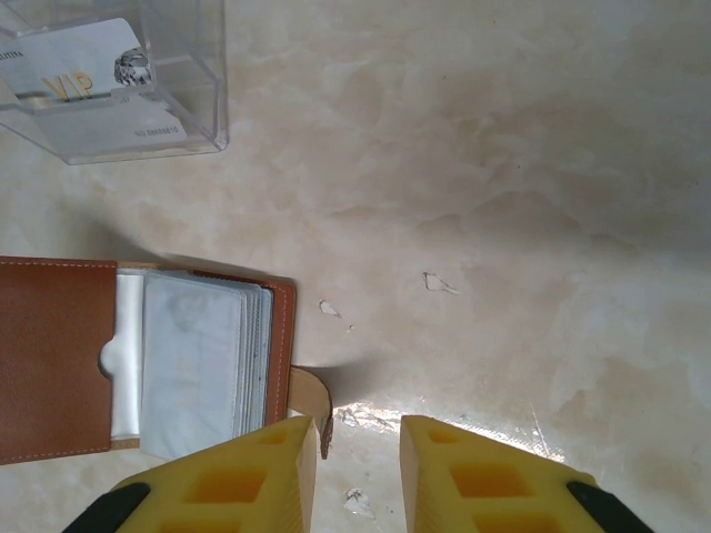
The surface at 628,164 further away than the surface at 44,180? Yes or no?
No
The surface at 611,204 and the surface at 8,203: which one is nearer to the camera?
The surface at 611,204
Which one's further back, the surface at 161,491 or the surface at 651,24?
The surface at 651,24
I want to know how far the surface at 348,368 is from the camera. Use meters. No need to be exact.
About 0.21 m
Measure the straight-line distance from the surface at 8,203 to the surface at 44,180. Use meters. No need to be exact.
About 0.03 m
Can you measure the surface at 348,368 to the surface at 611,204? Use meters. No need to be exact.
About 0.13 m
